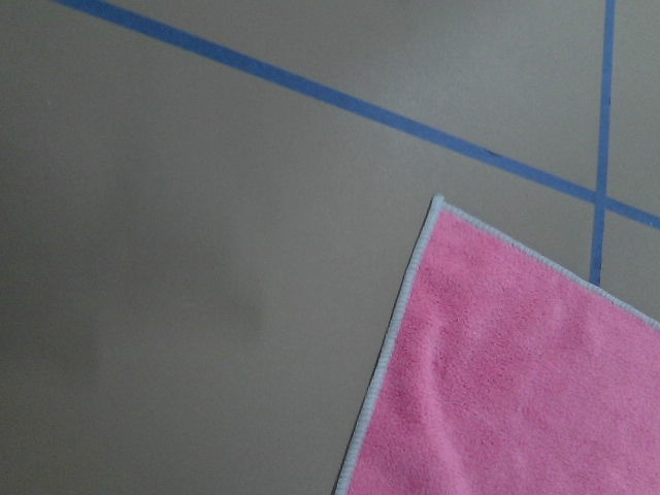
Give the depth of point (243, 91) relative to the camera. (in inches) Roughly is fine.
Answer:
approx. 10 in
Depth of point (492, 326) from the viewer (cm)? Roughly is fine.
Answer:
approx. 30 cm
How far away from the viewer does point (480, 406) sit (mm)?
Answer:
approx. 283 mm
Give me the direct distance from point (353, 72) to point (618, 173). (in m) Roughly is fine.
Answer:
approx. 0.22 m
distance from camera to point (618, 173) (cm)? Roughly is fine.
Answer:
approx. 36 cm
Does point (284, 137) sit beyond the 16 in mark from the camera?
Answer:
no
